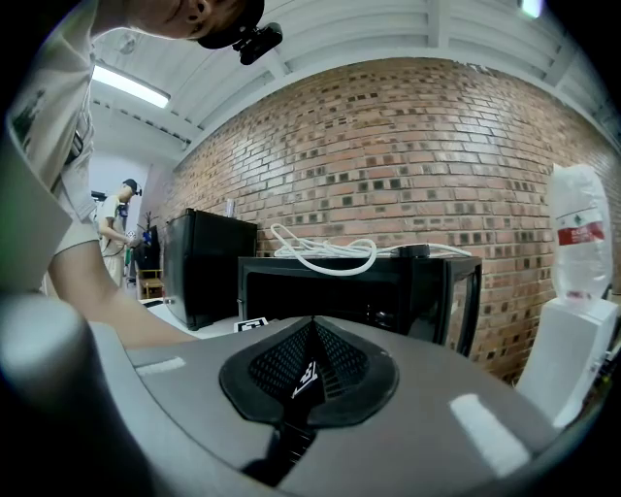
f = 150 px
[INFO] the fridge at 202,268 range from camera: 50 cm
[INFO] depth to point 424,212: 49 cm
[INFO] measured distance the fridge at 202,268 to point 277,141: 86 cm
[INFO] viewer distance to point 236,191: 94 cm
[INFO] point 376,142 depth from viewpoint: 58 cm
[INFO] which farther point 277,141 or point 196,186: point 196,186
